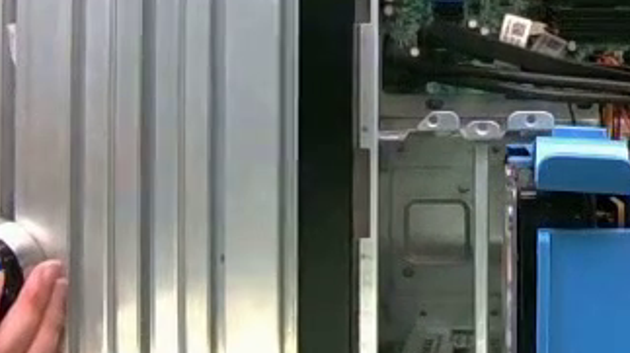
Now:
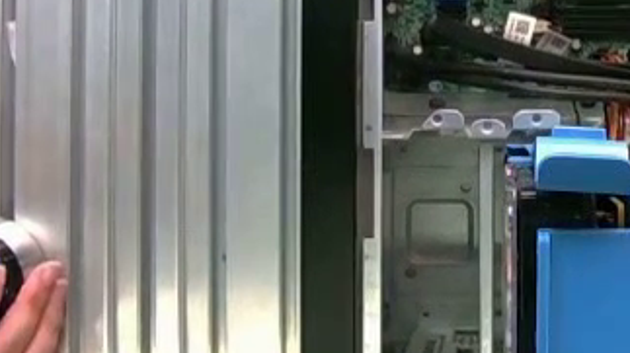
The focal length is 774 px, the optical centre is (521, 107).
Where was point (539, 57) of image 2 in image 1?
[535, 59]
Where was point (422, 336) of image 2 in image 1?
[419, 335]
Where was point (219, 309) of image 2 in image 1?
[217, 309]
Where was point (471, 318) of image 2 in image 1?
[466, 318]
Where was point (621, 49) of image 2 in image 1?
[616, 51]
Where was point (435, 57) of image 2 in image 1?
[433, 59]
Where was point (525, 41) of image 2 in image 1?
[521, 43]
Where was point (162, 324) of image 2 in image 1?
[161, 324]
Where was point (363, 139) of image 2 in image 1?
[360, 140]
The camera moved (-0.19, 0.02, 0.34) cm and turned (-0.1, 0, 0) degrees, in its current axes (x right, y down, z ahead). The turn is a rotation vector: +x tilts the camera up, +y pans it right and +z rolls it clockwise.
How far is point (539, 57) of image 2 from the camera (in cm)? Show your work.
Match in image 1: (535, 59)
Lens distortion: small
Without the rotation = (535, 59) rotated by (0.1, 0, 0) degrees = (535, 58)
Shift in x = 535 - 539 = -4 px, too small to triangulate
Estimated depth ~ 35.1 cm
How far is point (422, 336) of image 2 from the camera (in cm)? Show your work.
Match in image 1: (419, 335)
Lens distortion: small
Without the rotation = (419, 335) rotated by (0.1, 0, 0) degrees = (419, 334)
Shift in x = 419 - 422 = -3 px, too small to triangulate
Estimated depth ~ 41.5 cm
